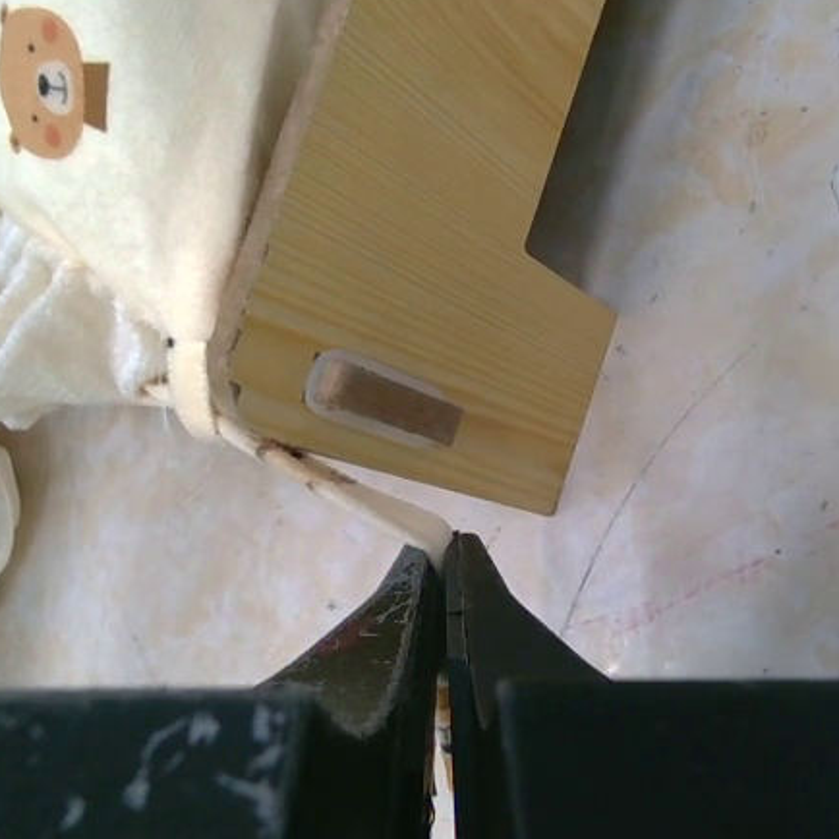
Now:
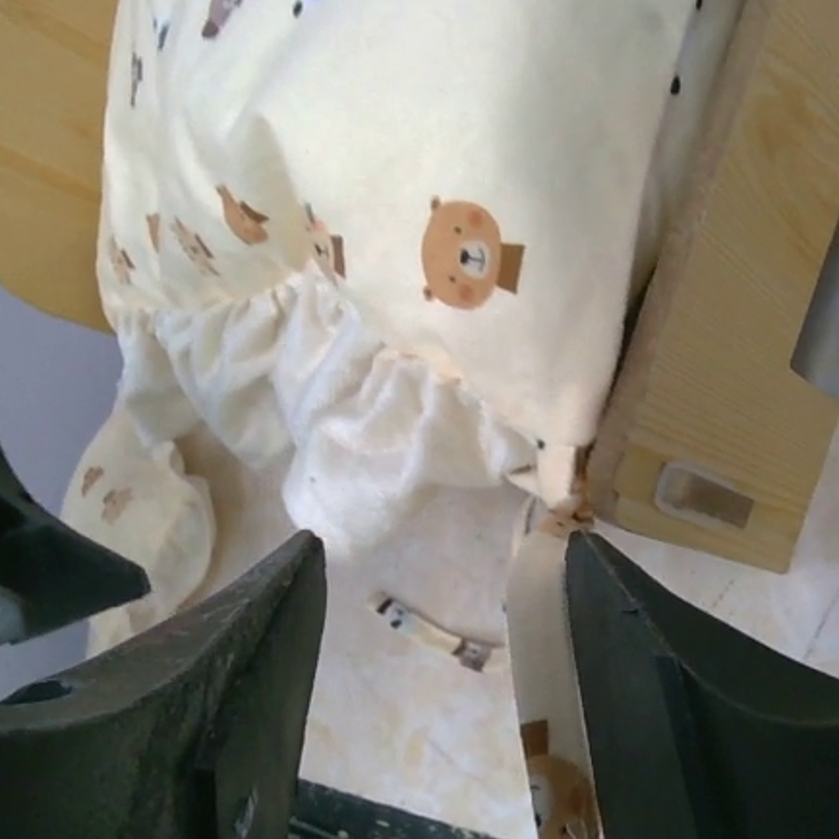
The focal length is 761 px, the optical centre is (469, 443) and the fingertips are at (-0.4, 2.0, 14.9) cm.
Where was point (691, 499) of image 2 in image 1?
[347, 398]
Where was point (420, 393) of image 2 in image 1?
[40, 277]
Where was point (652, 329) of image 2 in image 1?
[279, 168]
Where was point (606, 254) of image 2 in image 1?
[220, 72]
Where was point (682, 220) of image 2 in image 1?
[326, 26]
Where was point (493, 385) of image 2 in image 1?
[102, 263]
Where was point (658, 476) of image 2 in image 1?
[307, 369]
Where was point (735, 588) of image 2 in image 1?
[503, 536]
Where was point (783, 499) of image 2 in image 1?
[536, 421]
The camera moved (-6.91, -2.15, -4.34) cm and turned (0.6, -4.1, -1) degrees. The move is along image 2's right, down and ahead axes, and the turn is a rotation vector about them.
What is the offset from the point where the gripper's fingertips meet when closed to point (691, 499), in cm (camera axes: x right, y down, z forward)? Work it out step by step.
Same point in image 1: (347, 398)
Lens distortion: small
Without the rotation = (347, 398) rotated by (-0.6, 4.1, 1) degrees = (403, 405)
Shift in x = 403 - 691 = -288 px
Pixels from centre = 403 - 469 = -66 px
Depth = (focal length * move right - pixels from centre * move ahead) / shift = (761 * (-6.91) - (-66) * (-4.34)) / (-288) = (-5258.51 - 286.44) / (-288) = -5544.95 / (-288) = 19.3 cm
Right of the camera = (x - centre x) * depth / focal length = (691 - 469) * 19.3 / 761 = 5.6 cm
Down from the camera = (y - centre y) * depth / focal length = (499 - 443) * 19.3 / 761 = 1.4 cm
Offset = (right, down, depth) - fingertips = (5.6, 1.4, 19.3) - (-0.4, 2.0, 14.9) = (6.0, -0.6, 4.4) cm
Between the fingers? no
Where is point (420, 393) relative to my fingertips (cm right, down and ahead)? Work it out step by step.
Same point in image 1: (40, 277)
Lens distortion: small
Without the rotation = (40, 277) rotated by (-0.6, 4.1, 1) degrees = (113, 284)
Shift in x = 113 - 420 = -307 px
Pixels from centre = 113 - 469 = -356 px
Depth = (focal length * move right - pixels from centre * move ahead) / shift = (761 * (-6.91) - (-356) * (-4.34)) / (-307) = (-5258.51 - 1545.04) / (-307) = -6803.55 / (-307) = 22.2 cm
Right of the camera = (x - centre x) * depth / focal length = (420 - 469) * 22.2 / 761 = -1.4 cm
Down from the camera = (y - centre y) * depth / focal length = (393 - 443) * 22.2 / 761 = -1.5 cm
Offset = (right, down, depth) - fingertips = (-1.4, -1.5, 22.2) - (-0.4, 2.0, 14.9) = (-1.0, -3.5, 7.3) cm
Between the fingers? no
